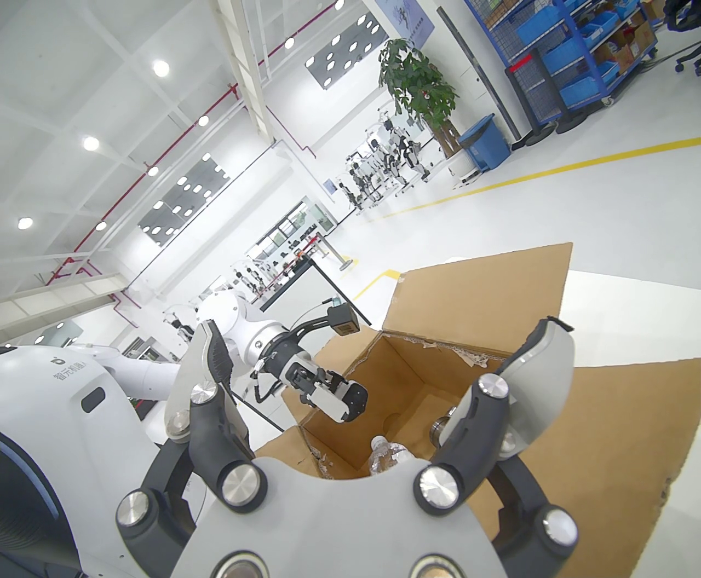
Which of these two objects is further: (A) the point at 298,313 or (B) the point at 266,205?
(B) the point at 266,205

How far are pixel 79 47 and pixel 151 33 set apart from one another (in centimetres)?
96.8

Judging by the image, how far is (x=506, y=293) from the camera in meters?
0.30

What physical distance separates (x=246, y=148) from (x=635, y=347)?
21.895ft

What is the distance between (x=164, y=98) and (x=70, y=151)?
5.428 ft

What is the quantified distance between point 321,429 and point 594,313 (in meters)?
0.49

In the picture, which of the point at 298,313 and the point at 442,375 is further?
the point at 298,313

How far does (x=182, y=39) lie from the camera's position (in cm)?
368.4

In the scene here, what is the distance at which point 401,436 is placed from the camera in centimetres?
49.3

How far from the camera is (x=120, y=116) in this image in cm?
389.1

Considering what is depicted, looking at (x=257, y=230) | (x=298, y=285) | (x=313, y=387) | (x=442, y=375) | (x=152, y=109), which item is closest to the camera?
(x=313, y=387)

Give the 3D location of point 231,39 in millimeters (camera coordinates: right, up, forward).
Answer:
(-1906, 3911, 3951)

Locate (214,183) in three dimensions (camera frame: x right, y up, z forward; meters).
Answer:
(-2.947, 2.229, 5.648)

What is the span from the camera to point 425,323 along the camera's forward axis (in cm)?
40.6

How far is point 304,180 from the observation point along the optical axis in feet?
19.15

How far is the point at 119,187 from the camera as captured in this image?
495.0 cm

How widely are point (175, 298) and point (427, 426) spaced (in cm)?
646.0

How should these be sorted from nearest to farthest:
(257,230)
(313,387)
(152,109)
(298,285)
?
(313,387) < (298,285) < (152,109) < (257,230)

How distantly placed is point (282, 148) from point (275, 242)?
2.06m

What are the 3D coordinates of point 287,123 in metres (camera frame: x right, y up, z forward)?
(-1.406, 3.541, 5.681)

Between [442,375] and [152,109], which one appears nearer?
[442,375]

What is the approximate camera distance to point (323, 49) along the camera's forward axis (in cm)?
545.8

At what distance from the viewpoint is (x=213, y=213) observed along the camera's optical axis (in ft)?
18.32
